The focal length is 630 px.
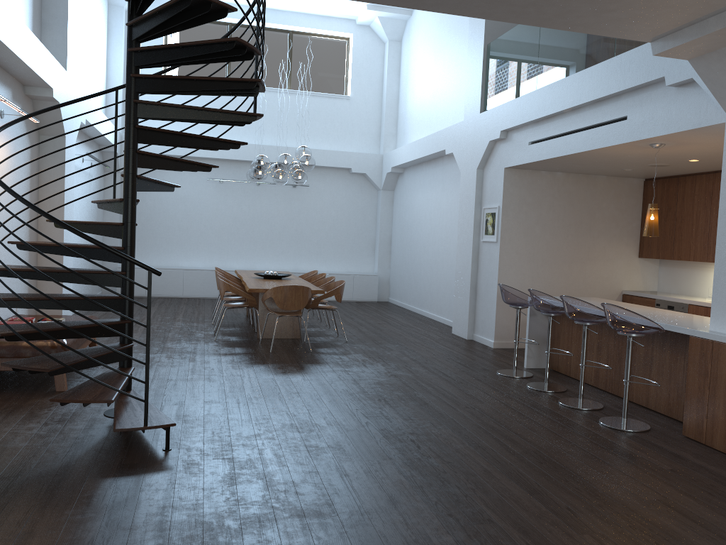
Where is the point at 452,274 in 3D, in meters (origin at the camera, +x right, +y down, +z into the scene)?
(1.55, 0.04, 10.85)

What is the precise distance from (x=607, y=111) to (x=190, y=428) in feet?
16.5

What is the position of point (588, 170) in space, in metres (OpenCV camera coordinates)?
(3.05, -1.38, 8.52)

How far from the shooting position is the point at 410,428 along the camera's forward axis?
488 centimetres

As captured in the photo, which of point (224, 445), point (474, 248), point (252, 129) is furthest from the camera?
point (252, 129)

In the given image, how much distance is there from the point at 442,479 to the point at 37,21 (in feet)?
23.6

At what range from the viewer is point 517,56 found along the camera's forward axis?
8269 millimetres

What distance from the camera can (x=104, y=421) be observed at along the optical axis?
4705mm

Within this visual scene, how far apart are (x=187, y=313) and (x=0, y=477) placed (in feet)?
24.3

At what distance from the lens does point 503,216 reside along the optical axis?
870cm

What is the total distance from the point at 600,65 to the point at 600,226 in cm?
318

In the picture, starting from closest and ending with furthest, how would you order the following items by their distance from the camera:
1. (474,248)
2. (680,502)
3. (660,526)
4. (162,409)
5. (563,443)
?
1. (660,526)
2. (680,502)
3. (563,443)
4. (162,409)
5. (474,248)

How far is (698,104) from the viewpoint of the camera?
5.25m

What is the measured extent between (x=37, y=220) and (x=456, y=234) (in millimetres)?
6363

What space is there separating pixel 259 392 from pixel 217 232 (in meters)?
8.56

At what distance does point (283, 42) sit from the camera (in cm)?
1421

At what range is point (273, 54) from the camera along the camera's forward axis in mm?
14175

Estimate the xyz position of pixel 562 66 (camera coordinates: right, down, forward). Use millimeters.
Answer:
(2290, -2363, 7215)

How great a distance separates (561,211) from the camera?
29.2ft

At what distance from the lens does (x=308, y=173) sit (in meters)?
14.2

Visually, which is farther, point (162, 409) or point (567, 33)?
point (567, 33)

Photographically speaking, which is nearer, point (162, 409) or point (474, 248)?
point (162, 409)
